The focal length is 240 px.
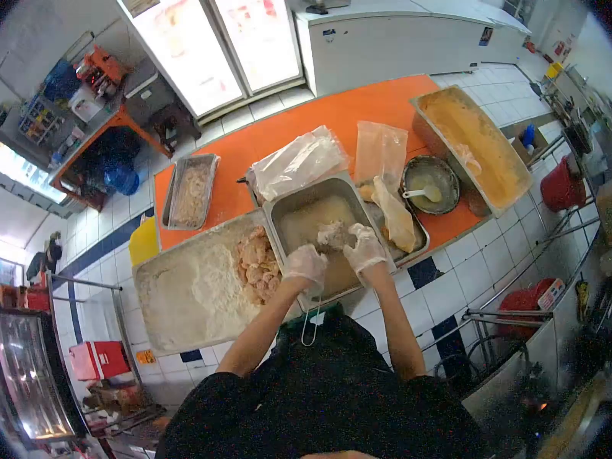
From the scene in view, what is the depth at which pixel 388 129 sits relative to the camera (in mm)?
669

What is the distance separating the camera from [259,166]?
67.4 cm

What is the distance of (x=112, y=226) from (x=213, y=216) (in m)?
1.899

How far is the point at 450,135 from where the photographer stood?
0.751 m

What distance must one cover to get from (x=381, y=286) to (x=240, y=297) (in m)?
0.447

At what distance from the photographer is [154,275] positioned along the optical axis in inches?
27.27

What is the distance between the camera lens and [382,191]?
57.2cm

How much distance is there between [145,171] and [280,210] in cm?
186.9

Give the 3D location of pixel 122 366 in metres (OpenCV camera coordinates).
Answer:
(-1.575, 1.196, 1.310)

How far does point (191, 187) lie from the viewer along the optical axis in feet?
2.670

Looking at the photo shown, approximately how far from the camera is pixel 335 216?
71.3 centimetres

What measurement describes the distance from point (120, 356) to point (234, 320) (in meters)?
1.730

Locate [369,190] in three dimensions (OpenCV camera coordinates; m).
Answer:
(0.208, -0.126, 0.744)

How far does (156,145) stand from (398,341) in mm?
2337

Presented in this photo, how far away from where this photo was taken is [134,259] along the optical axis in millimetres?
980

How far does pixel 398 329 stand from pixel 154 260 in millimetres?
753

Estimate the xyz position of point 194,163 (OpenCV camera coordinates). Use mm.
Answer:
(-440, -263, 839)

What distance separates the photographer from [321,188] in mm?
748
